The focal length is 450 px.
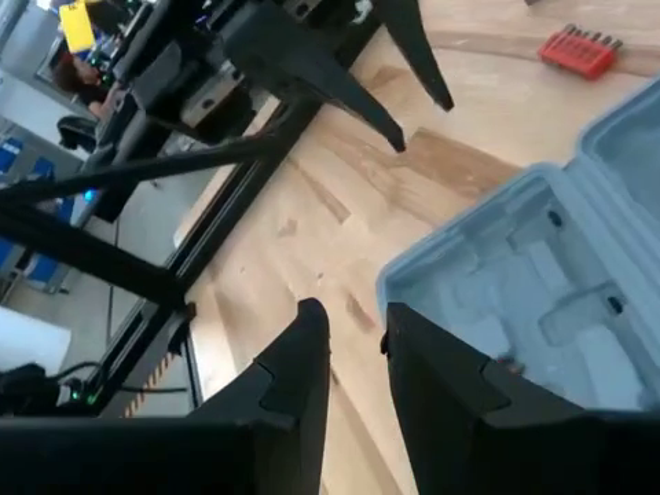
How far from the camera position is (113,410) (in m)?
0.574

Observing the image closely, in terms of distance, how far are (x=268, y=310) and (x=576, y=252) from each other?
0.267m

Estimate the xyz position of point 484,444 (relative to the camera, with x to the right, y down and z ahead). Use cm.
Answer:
(2.1, 2.7, 6.1)

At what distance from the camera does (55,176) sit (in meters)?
0.454

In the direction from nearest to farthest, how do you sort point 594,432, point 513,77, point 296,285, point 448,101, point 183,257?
1. point 594,432
2. point 448,101
3. point 513,77
4. point 296,285
5. point 183,257

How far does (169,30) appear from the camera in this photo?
0.195 meters

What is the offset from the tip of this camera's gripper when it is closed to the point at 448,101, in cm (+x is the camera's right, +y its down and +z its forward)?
(3.6, -7.4, 5.8)

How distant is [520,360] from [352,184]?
0.761 feet

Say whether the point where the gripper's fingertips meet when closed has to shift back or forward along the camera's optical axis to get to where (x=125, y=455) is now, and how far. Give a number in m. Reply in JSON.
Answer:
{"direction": "back", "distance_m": 0.075}

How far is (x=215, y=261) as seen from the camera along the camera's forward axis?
54.8cm

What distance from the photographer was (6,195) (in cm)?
43.8

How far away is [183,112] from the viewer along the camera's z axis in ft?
0.691

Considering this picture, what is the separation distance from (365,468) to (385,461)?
0.050 feet

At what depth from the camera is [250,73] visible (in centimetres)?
19.0

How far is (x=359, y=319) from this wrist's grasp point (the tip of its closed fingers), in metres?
0.207

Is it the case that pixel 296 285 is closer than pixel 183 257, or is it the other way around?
pixel 296 285

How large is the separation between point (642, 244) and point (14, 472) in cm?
20.7

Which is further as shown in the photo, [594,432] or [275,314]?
[275,314]

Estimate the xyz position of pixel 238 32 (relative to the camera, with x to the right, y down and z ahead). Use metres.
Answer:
(-0.036, -0.084, 0.173)

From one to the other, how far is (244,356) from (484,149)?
0.264 m

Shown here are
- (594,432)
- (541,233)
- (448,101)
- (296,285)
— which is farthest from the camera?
(296,285)

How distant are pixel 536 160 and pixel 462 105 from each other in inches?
3.76

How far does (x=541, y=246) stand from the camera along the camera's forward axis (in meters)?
0.226

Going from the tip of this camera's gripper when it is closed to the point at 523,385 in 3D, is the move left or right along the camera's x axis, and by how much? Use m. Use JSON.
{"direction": "right", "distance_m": 0.021}

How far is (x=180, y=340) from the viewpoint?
516mm

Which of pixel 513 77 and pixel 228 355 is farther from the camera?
pixel 228 355

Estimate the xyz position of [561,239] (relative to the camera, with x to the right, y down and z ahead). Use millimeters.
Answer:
(114, -4, 222)
